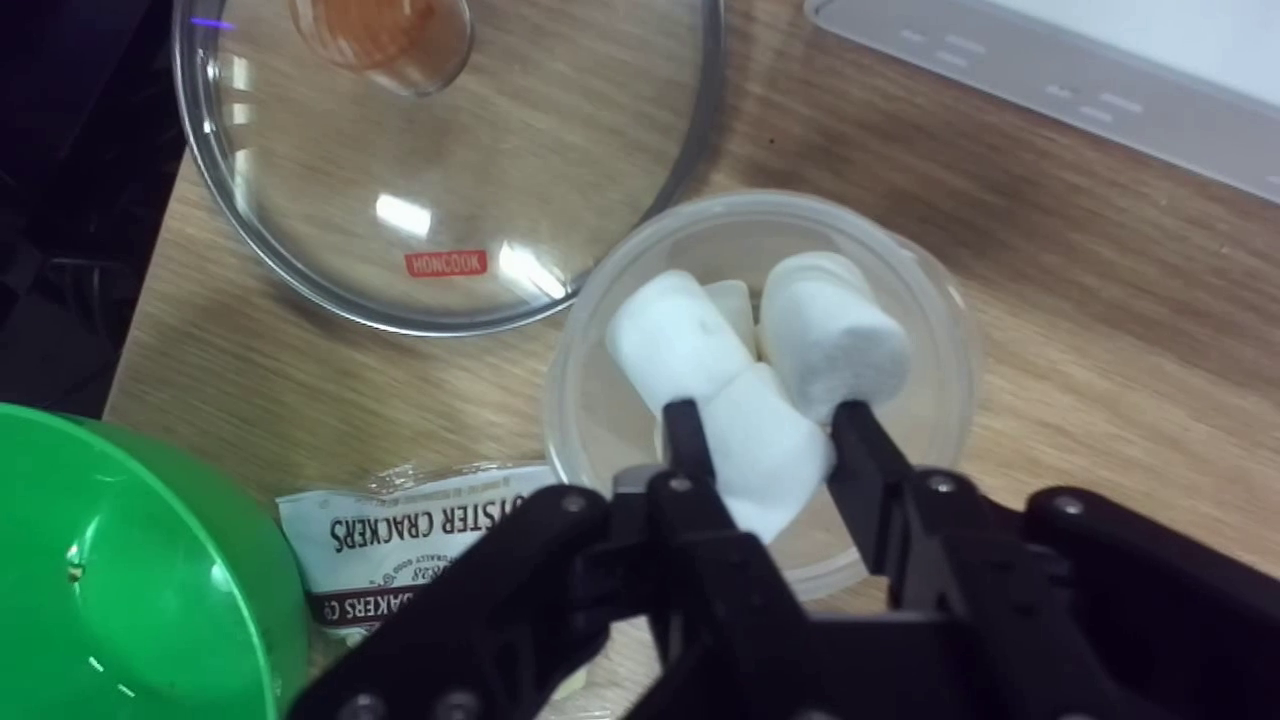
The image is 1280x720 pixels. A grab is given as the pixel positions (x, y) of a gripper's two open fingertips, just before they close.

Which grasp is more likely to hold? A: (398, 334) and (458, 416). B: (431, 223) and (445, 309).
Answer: B

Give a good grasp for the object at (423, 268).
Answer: [[459, 218], [463, 311]]

